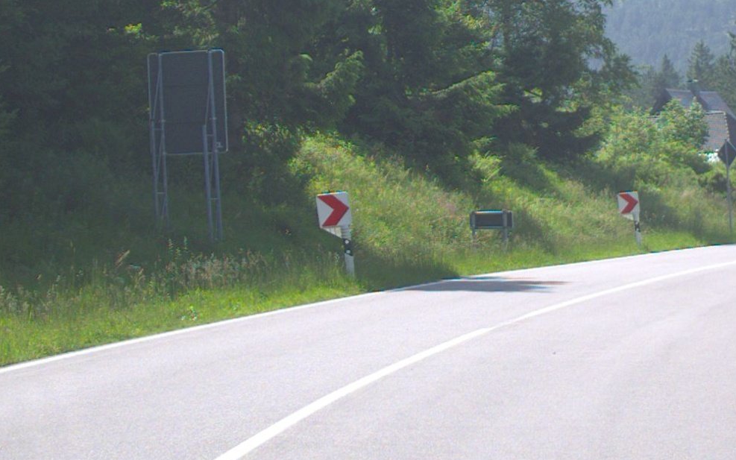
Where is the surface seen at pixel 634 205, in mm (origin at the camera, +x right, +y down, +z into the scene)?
(7265, -672, 69588)

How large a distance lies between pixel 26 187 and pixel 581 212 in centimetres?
2799

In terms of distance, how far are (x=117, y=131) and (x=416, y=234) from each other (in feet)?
27.1

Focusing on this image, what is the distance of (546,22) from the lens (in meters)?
78.3

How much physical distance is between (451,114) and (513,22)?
17760 mm

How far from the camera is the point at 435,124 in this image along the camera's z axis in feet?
200

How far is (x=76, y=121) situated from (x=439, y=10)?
798 inches

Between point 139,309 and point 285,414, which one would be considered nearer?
point 285,414

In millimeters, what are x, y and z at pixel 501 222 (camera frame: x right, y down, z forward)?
(2862, -160, 54682)

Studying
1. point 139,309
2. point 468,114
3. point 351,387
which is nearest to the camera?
point 351,387

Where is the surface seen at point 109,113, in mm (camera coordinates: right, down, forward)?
(-4563, -2044, 45292)

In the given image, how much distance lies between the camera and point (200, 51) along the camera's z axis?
1833 inches

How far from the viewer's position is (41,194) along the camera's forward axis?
39364mm

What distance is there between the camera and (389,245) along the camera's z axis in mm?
47678

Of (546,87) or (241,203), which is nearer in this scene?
(241,203)

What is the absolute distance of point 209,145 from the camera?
40571 mm

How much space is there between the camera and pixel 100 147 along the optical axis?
45849 mm

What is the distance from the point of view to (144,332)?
27742 millimetres

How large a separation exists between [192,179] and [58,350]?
66.0 ft

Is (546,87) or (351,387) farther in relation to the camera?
(546,87)

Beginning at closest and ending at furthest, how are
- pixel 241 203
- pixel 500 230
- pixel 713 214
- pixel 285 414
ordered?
pixel 285 414
pixel 241 203
pixel 500 230
pixel 713 214

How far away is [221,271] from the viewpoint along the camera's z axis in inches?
1497

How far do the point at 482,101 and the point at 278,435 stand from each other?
156 ft
